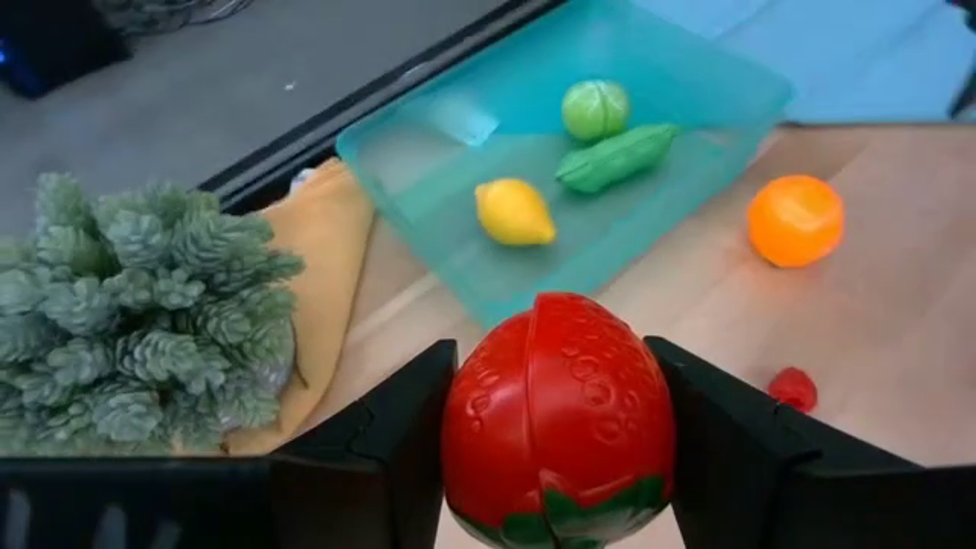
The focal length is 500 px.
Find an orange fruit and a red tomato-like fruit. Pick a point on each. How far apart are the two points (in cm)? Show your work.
Orange fruit: pixel (795, 215), depth ≈ 29.4 cm
Red tomato-like fruit: pixel (557, 435), depth ≈ 7.4 cm
Offset across the image ≈ 18.3 cm
Depth offset = 29.4 - 7.4 = 22.0 cm
Total distance = sqrt(offset across the image^2 + depth offset^2) = sqrt(18.3^2 + 22.0^2) = 28.6 cm
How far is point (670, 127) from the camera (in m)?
0.359
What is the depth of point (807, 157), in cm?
37.3
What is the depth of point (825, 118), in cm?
38.9
